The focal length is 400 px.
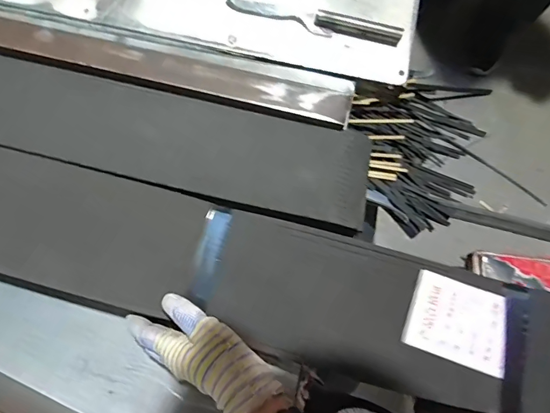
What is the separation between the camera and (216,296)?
1.323 feet

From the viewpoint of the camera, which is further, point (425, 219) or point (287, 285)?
point (425, 219)

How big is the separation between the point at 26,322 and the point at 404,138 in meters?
1.24

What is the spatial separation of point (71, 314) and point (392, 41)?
0.54 m

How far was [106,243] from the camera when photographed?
398mm

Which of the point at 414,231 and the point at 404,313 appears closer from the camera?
the point at 404,313

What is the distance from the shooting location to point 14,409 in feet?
1.24

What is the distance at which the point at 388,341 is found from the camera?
1.377ft

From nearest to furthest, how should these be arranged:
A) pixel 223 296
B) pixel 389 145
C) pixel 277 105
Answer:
pixel 223 296
pixel 277 105
pixel 389 145

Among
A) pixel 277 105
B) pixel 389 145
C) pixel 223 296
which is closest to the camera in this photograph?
pixel 223 296

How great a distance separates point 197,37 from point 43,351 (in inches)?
17.54

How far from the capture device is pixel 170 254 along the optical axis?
410 mm

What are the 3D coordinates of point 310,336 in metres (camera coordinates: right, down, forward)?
(0.032, 0.125, 0.404)

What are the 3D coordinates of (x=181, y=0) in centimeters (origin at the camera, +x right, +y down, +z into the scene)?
(-13.3, -29.0, 54.8)

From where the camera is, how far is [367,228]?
1447 millimetres

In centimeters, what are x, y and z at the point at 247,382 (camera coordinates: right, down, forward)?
(-2.4, 14.3, 33.8)

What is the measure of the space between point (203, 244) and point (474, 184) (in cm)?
129.8

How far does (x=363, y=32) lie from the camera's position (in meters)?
0.56

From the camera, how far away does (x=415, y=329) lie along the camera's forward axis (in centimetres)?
42.8

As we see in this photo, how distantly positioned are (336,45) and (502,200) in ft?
3.79

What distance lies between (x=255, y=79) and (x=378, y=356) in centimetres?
31.9

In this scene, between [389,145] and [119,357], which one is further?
[389,145]

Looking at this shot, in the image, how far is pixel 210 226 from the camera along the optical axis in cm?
42.5
